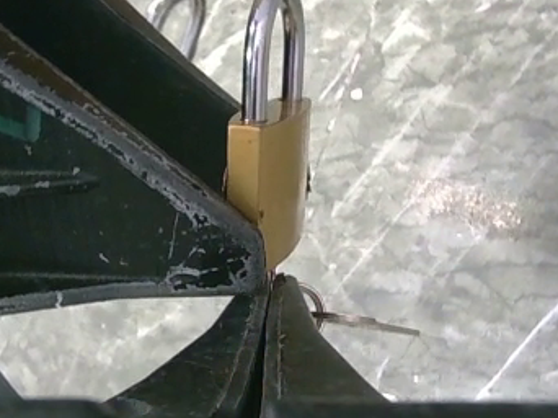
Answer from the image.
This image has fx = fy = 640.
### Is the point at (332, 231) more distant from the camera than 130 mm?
Yes

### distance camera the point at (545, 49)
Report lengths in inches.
10 in

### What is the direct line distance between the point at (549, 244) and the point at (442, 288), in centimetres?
4 cm

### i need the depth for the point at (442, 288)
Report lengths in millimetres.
252 mm

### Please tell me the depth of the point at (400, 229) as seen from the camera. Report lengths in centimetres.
27 cm

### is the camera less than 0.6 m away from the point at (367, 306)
Yes

